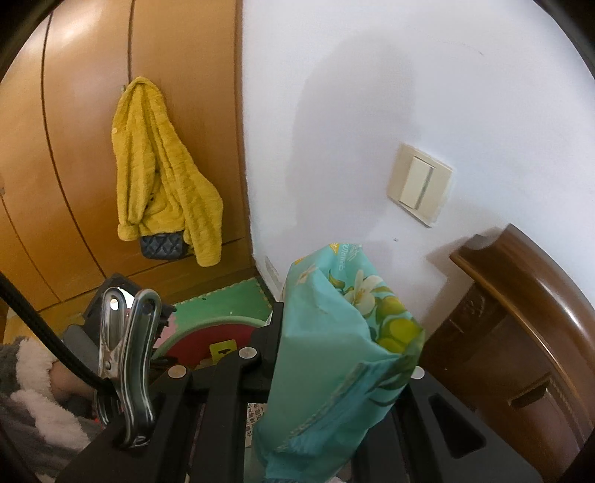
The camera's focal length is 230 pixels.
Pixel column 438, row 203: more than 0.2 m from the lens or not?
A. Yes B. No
A.

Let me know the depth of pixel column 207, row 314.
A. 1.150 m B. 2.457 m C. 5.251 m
A.

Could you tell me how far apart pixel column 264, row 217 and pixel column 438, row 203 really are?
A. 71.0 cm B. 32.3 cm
A.

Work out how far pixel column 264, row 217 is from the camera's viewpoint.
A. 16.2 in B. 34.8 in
B.

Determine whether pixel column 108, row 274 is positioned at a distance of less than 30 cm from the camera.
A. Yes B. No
B.

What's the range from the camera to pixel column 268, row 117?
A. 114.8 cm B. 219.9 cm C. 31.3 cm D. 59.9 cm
D.

